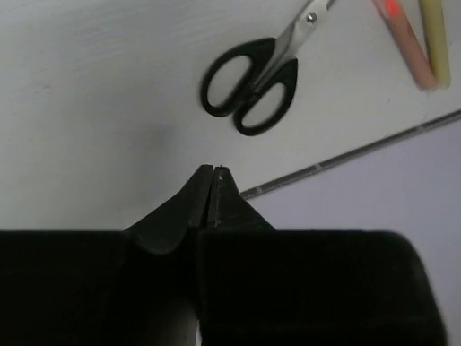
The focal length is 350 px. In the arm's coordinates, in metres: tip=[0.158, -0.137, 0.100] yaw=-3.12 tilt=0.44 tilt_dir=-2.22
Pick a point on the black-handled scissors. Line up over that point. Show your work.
Black-handled scissors: at (273, 67)
Going straight down, the gripper lands at: (179, 89)
Gap right in the image ~ 0.061 m
Gap up in the image ~ 0.010 m
Image right, in the arm's axes = (cos(yaw), sin(yaw)) = (cos(-3.12), sin(-3.12)) = (-1.000, -0.022)
Image up, in the arm's axes = (-sin(yaw), cos(yaw)) = (0.022, -1.000)
Move = gap right * image right + gap up * image up = 0.061 * (-1.000, -0.022) + 0.010 * (0.022, -1.000) = (-0.061, -0.011) m
New position = tip + move = (0.158, -0.137) + (-0.061, -0.011) = (0.097, -0.148) m
Length of the move = sqrt((-0.061)**2 + (-0.011)**2) = 0.062 m
Lined up before the move (within 0.02 m)? 0.062 >= 0.02, so no
